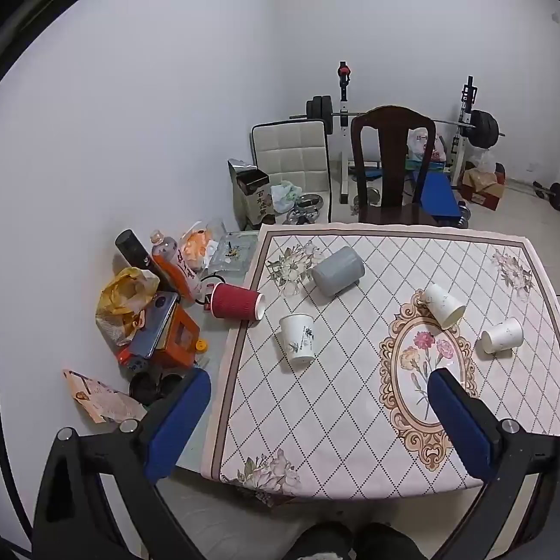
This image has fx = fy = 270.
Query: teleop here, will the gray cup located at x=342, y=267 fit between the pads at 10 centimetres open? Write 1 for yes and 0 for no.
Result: 1
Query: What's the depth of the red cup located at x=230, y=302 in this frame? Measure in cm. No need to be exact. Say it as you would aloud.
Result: Fifty-seven centimetres.
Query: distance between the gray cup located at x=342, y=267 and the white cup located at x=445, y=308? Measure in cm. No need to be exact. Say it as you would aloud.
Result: Twenty-five centimetres.
